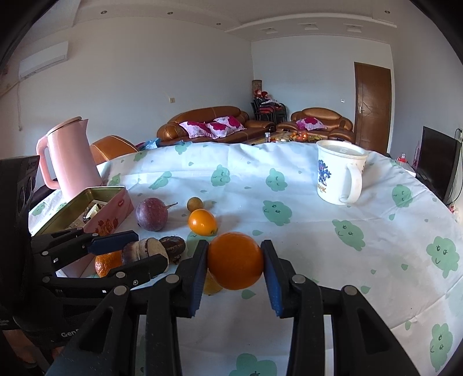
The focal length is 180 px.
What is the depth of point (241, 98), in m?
3.756
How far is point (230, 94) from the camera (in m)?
3.458
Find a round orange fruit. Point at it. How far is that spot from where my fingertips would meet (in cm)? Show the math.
Where the fingertips would meet: at (234, 248), depth ≈ 12.9 cm
Round orange fruit: at (235, 257), depth ≈ 9.7 cm
Forward = object depth - fingertip depth = 9.7 - 12.9 = -3.2 cm
Right of the fingertips ≈ 0.0 cm
Down from the fingertips ≈ -0.3 cm
Distance = sqrt(forward^2 + right^2 + down^2) = sqrt((-3.2)^2 + 0.0^2 + (-0.3)^2) = 3.2 cm
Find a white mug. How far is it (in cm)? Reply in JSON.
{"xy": [341, 161], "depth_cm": 23.2}
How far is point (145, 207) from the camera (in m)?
0.229
